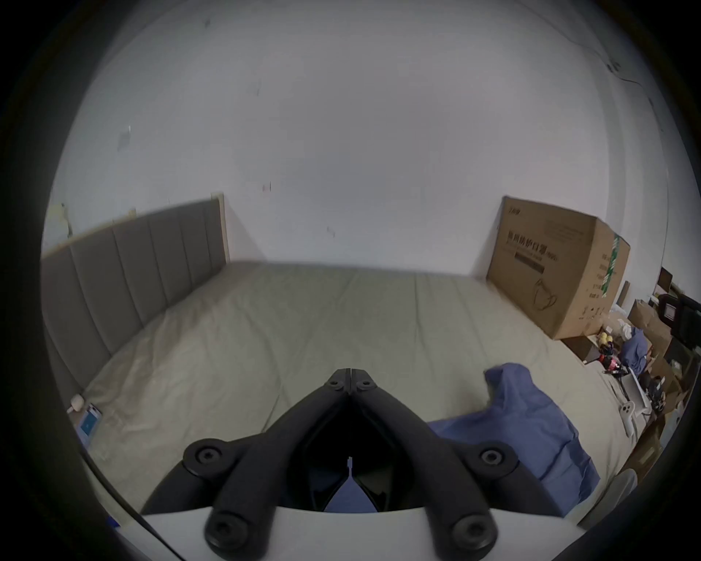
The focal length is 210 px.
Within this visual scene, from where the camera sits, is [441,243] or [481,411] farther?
[441,243]

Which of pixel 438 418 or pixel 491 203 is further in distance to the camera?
pixel 491 203

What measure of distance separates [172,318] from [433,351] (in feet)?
2.684

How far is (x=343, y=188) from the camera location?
0.908m

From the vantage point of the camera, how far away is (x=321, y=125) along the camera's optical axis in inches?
30.69

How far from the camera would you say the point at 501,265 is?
36.75 inches

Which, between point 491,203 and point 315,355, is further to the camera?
point 491,203

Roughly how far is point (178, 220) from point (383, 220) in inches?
35.90

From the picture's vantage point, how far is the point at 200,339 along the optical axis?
1.517 ft

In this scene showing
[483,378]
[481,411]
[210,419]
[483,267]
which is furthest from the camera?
[483,267]

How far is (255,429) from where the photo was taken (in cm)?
28.0

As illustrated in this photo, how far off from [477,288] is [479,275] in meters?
0.231

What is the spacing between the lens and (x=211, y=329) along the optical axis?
1.668 ft

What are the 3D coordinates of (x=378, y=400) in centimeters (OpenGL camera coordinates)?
(1.1, -4.9, -7.6)

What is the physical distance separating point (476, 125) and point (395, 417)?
4.083 feet

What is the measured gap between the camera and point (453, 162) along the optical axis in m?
0.831

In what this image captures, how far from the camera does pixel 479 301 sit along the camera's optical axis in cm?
77.7

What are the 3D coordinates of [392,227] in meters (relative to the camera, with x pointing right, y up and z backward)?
(0.203, 0.265, -0.981)

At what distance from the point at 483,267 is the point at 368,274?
27.70 inches

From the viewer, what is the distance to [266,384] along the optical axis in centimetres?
37.7

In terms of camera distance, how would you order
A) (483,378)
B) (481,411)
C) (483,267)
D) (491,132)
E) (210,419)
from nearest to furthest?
1. (210,419)
2. (481,411)
3. (483,378)
4. (491,132)
5. (483,267)

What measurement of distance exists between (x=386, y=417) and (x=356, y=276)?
868 mm

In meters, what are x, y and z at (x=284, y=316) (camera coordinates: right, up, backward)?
(-0.204, -0.107, -0.609)
